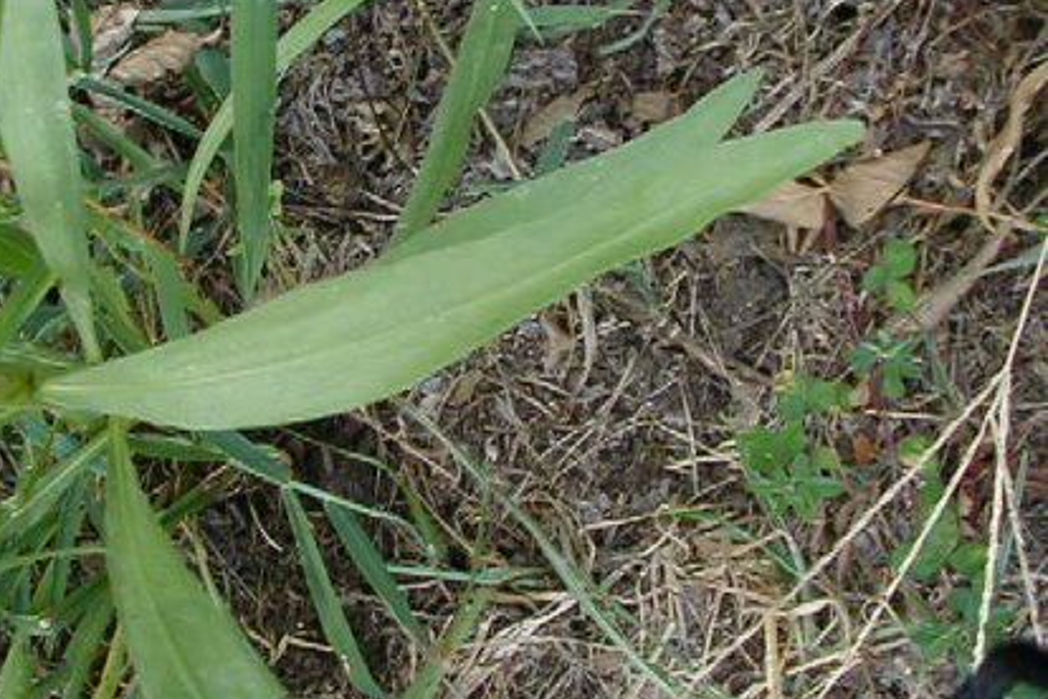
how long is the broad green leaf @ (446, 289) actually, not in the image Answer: I'd say 140 millimetres.
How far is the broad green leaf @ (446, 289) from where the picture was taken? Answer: Estimated at 414 millimetres.
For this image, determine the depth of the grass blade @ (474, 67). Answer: That's 506 millimetres.
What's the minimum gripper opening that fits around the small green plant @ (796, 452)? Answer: Maybe 22 millimetres.
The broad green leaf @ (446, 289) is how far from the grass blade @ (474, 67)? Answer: Just about 103 millimetres.
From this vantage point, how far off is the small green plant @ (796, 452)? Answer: Depth: 543 millimetres.
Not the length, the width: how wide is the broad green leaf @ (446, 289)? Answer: Looks like 20 millimetres.
